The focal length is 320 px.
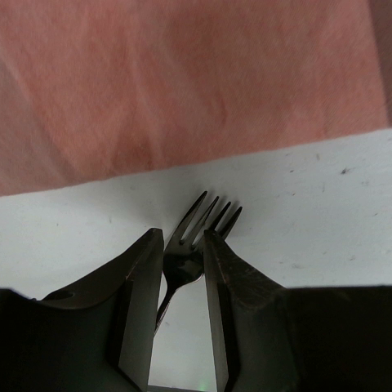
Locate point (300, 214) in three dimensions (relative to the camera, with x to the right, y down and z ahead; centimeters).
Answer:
(4.2, 0.7, 12.7)

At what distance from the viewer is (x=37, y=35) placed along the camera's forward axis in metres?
0.098

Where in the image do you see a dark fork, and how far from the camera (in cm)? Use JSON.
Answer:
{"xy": [183, 263], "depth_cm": 15.3}

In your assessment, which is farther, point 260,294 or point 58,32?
point 58,32

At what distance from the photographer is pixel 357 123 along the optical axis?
0.093m

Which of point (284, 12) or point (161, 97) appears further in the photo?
point (161, 97)

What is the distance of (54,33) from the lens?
97mm

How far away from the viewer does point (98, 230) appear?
17.1 cm

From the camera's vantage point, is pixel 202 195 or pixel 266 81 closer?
pixel 266 81

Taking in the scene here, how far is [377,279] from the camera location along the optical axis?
13.9cm

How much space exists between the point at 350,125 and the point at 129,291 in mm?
78

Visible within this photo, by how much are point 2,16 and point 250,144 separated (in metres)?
0.086

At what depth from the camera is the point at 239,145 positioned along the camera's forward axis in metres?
0.108

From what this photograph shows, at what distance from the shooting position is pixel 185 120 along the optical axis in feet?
0.353

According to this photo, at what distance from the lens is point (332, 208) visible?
121 millimetres

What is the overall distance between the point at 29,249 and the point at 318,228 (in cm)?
17.6

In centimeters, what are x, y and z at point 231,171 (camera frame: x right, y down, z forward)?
(1.4, -0.9, 12.2)

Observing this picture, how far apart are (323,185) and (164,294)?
110 millimetres
